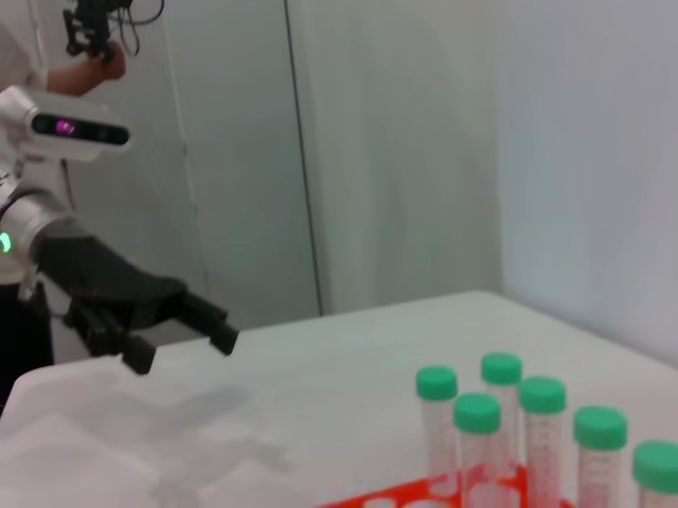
Is the camera more than 10 cm away from the tubes near column 498, row 414? Return a boolean. true
Estimate the camera's range to the surface at column 360, row 356. No need to be exact. about 72 cm
What margin of depth does the surface at column 221, row 420 have over the surface at column 101, row 321? No need to be exact. about 12 cm
